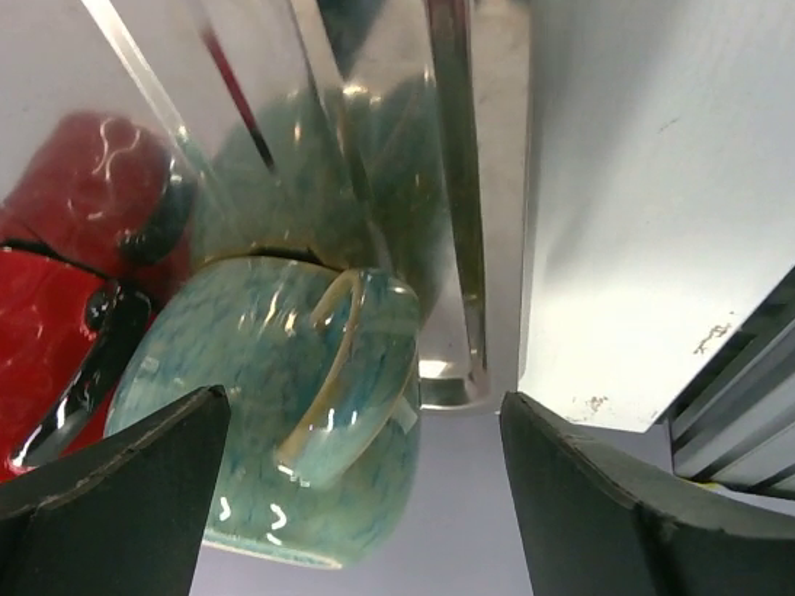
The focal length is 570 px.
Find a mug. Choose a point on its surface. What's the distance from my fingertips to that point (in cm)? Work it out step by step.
Where the fingertips would meet: at (361, 403), depth: about 14.9 cm
Mug: at (307, 345), depth: about 16.1 cm
Forward = object depth - fingertip depth = 16.1 - 14.9 = 1.2 cm
Right of the fingertips: about -1.6 cm
Down from the fingertips: about -1.5 cm
Straight-line distance = sqrt(forward^2 + right^2 + down^2) = sqrt(1.2^2 + (-1.6)^2 + (-1.5)^2) = 2.5 cm
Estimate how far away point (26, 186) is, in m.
0.178
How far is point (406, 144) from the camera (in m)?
0.133
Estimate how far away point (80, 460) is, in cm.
9.7
